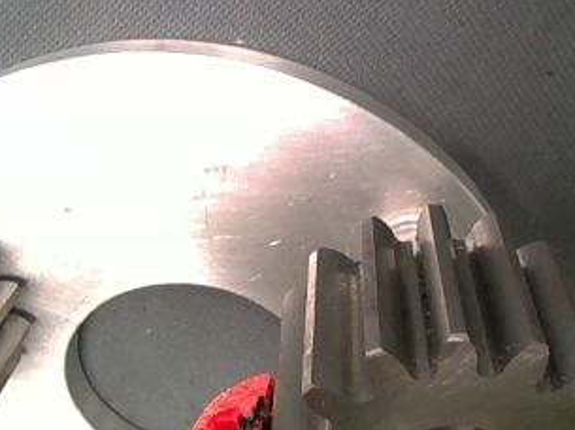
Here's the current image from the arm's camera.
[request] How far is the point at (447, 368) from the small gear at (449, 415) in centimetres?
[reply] About 0.7 centimetres apart.
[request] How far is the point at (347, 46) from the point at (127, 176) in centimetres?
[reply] About 4.3 centimetres apart.
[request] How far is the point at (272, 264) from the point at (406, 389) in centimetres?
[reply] About 6.1 centimetres apart.
